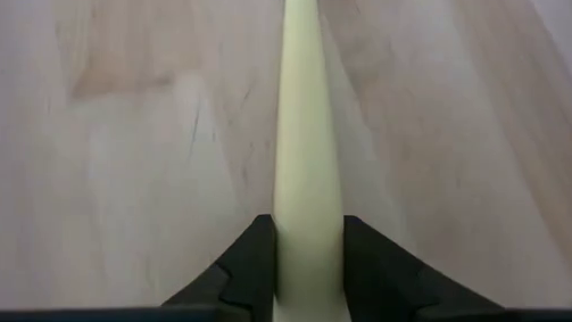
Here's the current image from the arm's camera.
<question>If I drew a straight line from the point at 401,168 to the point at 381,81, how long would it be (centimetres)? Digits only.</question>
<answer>2.7</answer>
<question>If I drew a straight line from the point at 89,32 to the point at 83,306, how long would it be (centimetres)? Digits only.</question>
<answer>8.1</answer>
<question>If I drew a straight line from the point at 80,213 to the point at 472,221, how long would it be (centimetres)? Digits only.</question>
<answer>11.3</answer>
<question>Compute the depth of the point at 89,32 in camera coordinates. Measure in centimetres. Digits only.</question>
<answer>11.2</answer>
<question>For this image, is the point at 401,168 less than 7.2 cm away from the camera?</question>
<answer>nope</answer>
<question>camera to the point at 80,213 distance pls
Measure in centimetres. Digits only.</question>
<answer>10.0</answer>
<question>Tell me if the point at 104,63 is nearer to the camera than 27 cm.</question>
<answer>yep</answer>
